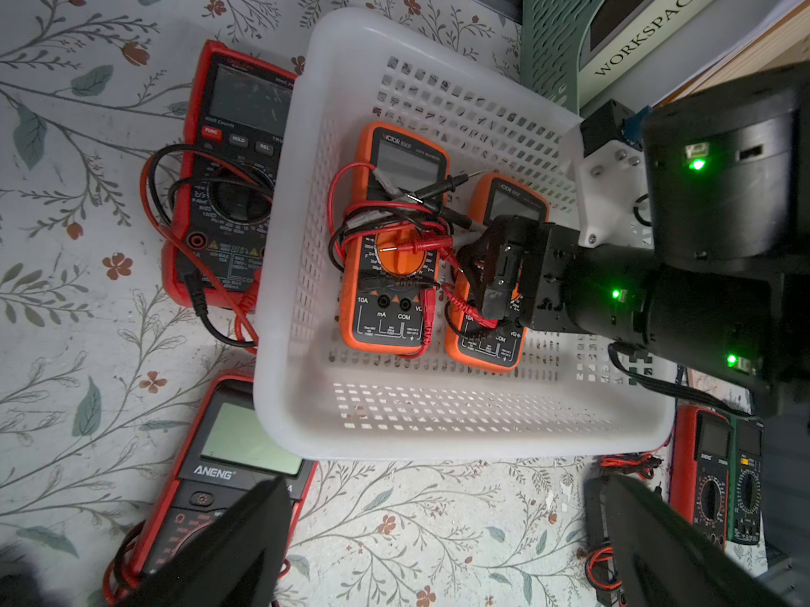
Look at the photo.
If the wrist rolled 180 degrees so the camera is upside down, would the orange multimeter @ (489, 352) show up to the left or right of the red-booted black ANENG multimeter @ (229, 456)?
Left
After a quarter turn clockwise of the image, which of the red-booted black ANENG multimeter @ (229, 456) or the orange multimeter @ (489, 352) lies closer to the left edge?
The red-booted black ANENG multimeter
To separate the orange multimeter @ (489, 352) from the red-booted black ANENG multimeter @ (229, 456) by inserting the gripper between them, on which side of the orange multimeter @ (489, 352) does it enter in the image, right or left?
Left
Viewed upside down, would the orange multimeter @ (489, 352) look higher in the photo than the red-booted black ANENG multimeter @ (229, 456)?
No
